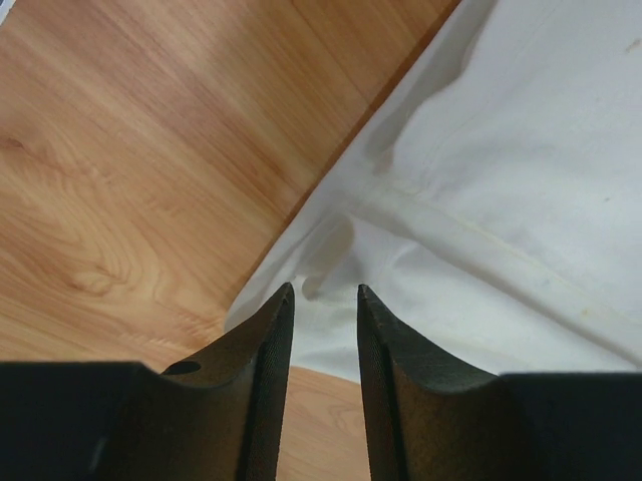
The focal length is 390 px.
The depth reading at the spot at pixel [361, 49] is 125 mm.
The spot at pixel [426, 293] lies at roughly 184 mm from the camera.
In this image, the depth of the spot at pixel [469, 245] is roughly 173 mm.
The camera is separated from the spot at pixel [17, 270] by 158 mm.
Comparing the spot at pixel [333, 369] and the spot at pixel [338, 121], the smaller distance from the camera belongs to the spot at pixel [338, 121].
